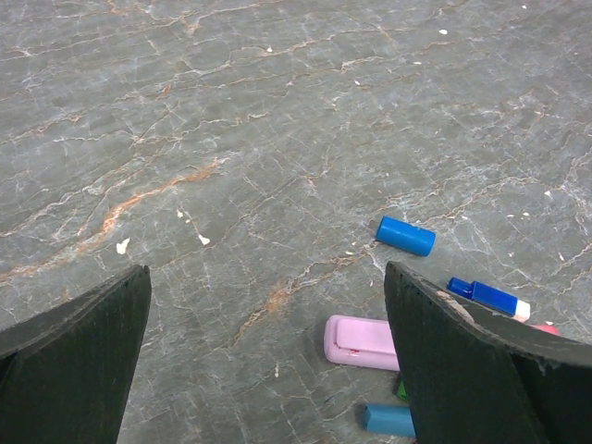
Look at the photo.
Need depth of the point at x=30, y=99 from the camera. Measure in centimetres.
28.5

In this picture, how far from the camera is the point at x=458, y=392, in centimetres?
9.3

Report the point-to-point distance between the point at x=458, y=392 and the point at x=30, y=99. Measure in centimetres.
33.1

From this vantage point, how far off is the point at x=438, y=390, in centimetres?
10.4

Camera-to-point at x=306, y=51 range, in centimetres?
33.5

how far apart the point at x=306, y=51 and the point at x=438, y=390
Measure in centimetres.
29.8

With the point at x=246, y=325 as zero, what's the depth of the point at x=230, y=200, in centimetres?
4.1

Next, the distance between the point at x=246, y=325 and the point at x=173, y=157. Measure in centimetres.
12.6

